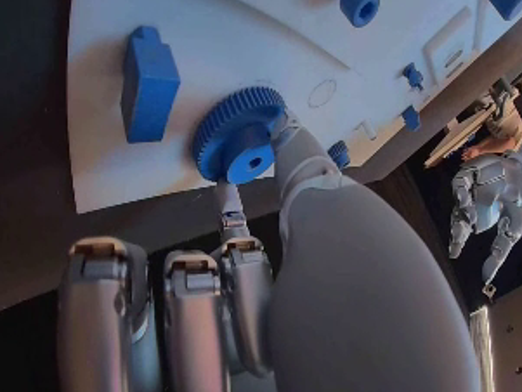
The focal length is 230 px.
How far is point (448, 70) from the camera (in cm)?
20.8
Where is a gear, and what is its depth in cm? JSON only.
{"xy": [238, 132], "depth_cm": 12.0}
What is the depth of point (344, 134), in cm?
23.8
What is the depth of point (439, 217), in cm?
218.9
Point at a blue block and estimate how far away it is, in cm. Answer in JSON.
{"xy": [150, 80], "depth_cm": 5.5}
